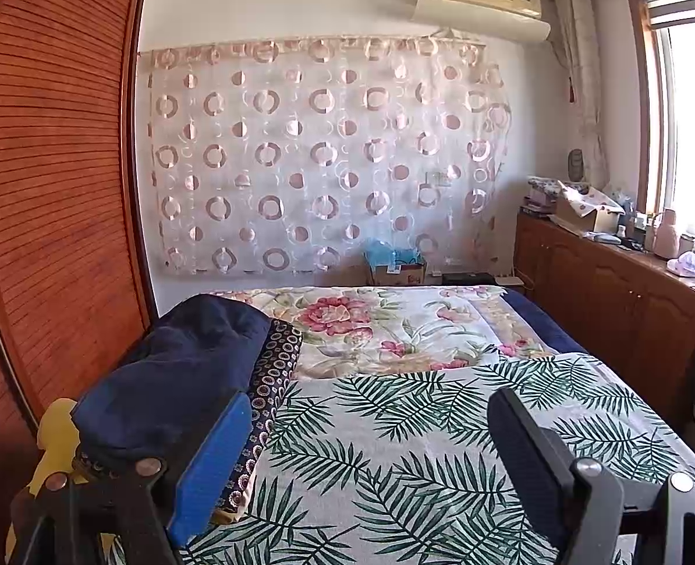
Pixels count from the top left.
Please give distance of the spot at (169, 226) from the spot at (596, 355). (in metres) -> That's roughly 2.52 m.
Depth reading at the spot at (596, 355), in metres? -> Around 1.43 m.
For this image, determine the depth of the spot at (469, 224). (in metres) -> The spot at (469, 224) sits about 2.15 m away.
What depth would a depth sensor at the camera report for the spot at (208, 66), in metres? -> Maybe 1.75 m.
